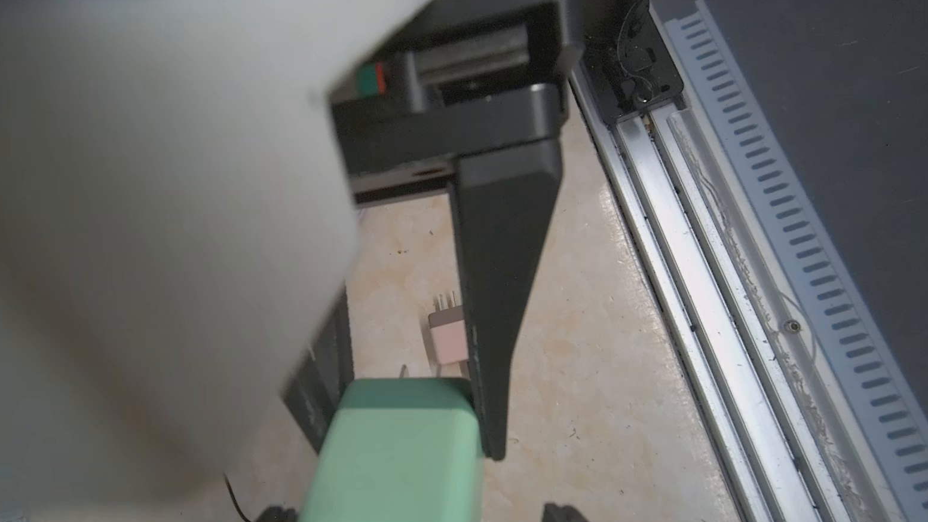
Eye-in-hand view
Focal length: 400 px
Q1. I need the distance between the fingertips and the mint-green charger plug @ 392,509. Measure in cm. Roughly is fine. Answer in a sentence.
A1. The straight-line distance between the gripper tips and the mint-green charger plug @ 392,509 is 1 centimetre.

